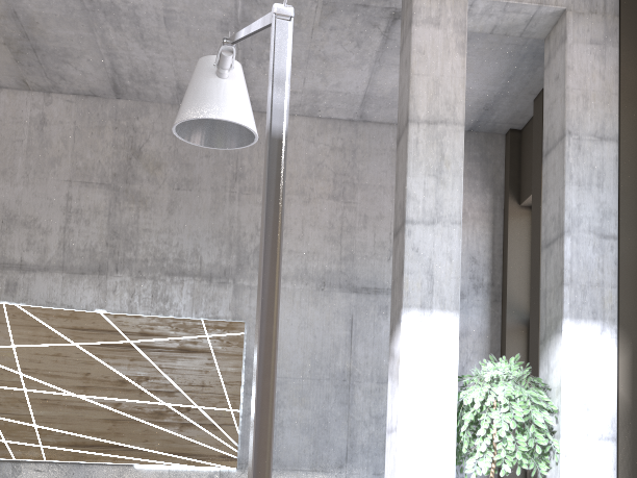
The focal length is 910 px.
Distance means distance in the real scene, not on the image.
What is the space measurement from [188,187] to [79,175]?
1115 mm

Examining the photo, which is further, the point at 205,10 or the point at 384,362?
the point at 384,362

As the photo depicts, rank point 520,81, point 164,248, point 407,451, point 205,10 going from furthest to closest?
point 164,248 > point 520,81 > point 205,10 > point 407,451

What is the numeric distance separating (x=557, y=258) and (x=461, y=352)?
10.8 ft

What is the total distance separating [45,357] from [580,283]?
536 cm

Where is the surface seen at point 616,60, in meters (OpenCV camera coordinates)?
(2.19, -1.30, 6.82)

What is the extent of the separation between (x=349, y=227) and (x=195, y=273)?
5.58 feet

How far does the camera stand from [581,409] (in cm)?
615

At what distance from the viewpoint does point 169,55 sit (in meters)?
8.96

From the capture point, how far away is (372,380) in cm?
949

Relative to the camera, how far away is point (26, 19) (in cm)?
845

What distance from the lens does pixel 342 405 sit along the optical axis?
30.8 feet

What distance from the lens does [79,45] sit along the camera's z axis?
8.87 metres

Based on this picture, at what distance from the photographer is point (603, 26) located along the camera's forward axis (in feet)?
22.6

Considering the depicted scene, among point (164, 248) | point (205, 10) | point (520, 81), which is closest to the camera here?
point (205, 10)

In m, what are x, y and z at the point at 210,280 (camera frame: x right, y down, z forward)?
(-1.12, 0.44, 9.61)

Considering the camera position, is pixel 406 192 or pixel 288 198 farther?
pixel 288 198

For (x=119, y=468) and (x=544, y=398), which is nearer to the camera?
(x=544, y=398)

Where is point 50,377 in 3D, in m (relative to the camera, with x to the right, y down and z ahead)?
(-2.64, 1.37, 9.06)

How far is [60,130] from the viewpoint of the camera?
9879mm

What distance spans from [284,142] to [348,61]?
20.1 ft

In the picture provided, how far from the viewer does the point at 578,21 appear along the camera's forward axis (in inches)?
270

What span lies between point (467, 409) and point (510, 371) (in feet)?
1.33
